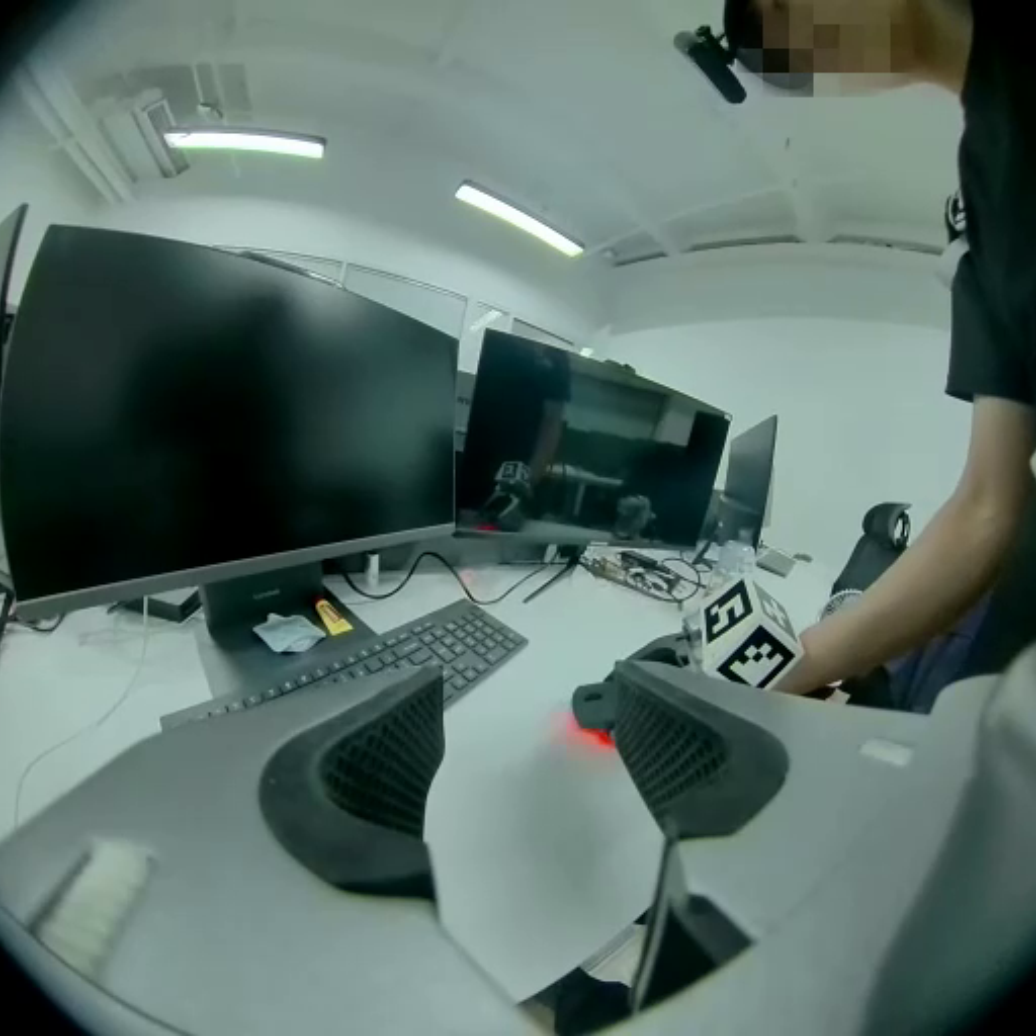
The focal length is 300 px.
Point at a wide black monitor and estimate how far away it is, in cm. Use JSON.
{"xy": [581, 452], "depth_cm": 57.4}
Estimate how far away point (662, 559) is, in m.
0.944
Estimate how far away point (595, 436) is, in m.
0.574
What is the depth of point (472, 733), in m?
0.271
